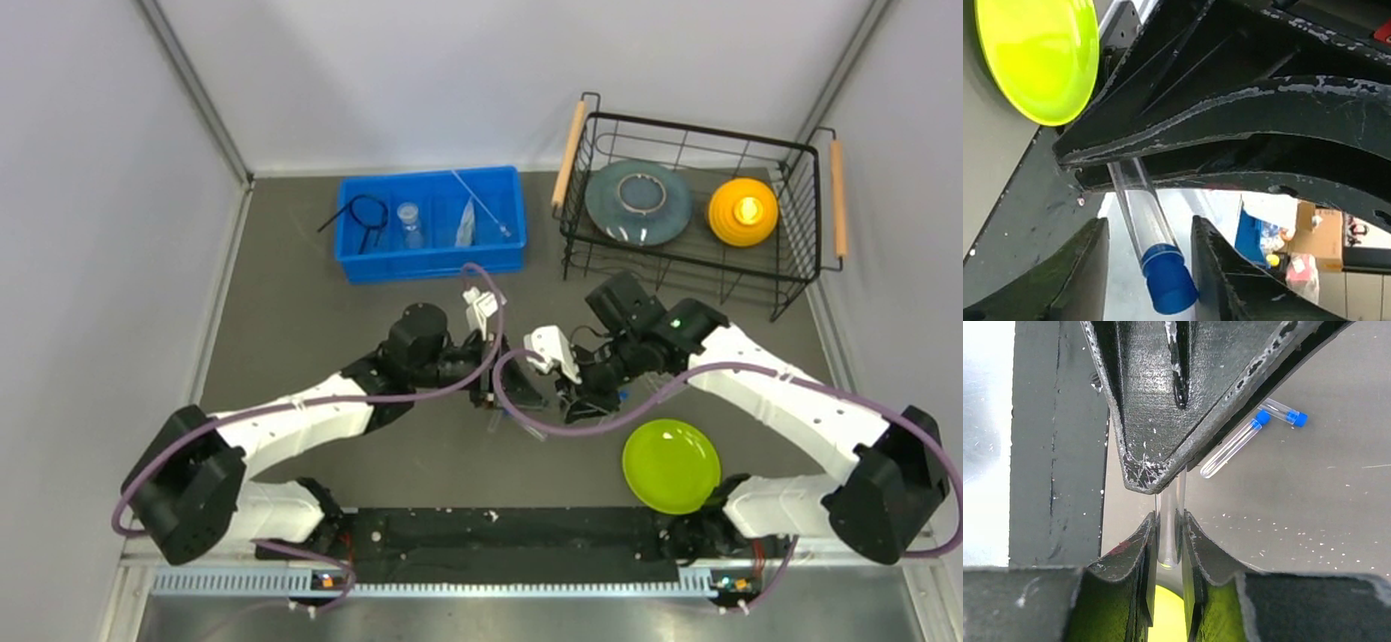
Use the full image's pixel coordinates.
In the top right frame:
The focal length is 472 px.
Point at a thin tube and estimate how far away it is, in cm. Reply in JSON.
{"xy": [1139, 210], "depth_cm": 14.5}
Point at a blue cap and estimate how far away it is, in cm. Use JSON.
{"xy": [1171, 284], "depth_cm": 12.3}
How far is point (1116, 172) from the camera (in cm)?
16.3
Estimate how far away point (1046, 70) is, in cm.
38.1
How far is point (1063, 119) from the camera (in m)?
0.381
